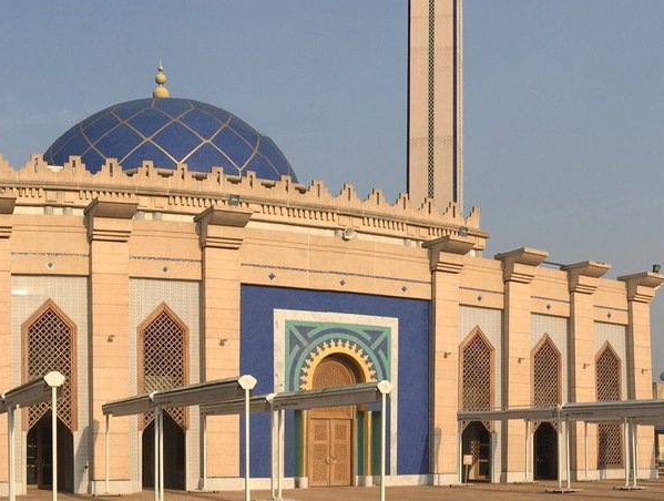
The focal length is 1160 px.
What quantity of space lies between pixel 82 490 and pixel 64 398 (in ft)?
6.97

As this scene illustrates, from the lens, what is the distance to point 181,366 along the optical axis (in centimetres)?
2787

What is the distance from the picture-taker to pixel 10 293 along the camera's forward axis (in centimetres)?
2639

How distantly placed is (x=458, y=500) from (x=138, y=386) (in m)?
7.82

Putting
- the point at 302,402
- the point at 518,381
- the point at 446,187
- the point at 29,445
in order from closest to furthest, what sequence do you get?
the point at 302,402
the point at 29,445
the point at 518,381
the point at 446,187

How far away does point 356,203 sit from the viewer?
3300cm

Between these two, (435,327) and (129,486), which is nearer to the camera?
(129,486)

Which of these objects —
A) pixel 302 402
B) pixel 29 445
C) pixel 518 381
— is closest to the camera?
pixel 302 402

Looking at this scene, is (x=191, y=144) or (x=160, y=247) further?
(x=191, y=144)

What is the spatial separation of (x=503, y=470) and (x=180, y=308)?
1131 cm

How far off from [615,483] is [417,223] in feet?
30.5

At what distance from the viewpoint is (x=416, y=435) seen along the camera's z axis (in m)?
31.6

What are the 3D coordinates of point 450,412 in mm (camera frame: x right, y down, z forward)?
(3173, 4371, 32034)

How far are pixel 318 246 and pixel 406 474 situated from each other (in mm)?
6571

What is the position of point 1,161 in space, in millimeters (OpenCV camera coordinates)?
(-8640, -2323, 29880)

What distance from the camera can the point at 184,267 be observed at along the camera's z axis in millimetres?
27970

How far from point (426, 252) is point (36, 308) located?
1113cm

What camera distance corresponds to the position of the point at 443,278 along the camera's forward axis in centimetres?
3217

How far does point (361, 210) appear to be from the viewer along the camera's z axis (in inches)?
1302

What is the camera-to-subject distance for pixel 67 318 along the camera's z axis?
88.4ft

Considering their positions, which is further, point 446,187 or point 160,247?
point 446,187

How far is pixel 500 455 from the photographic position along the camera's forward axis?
111 feet

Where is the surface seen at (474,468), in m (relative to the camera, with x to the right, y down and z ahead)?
(4.12, 6.31, 34.60)
